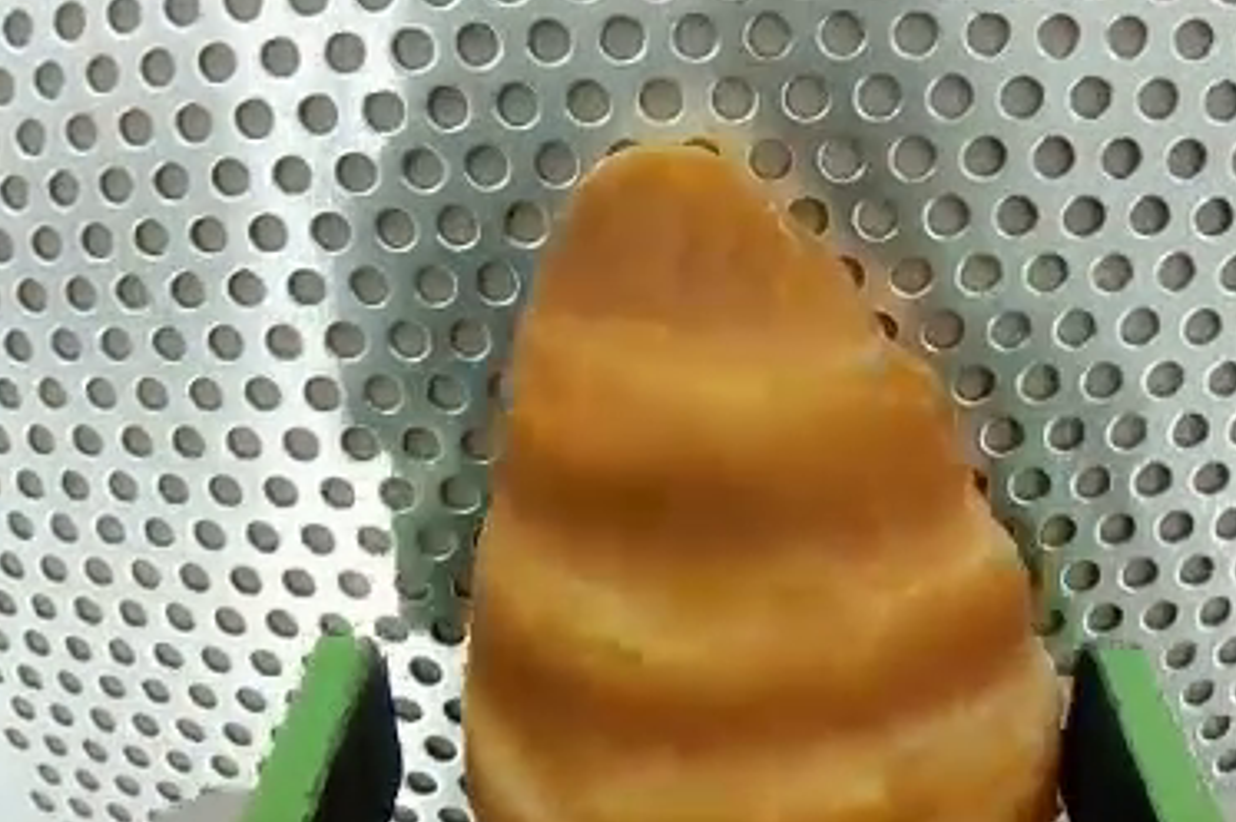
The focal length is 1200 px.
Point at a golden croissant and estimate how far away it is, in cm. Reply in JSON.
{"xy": [767, 684], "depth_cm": 10.8}
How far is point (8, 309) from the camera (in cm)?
14.0
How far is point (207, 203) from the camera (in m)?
0.135
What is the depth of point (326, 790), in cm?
10.9
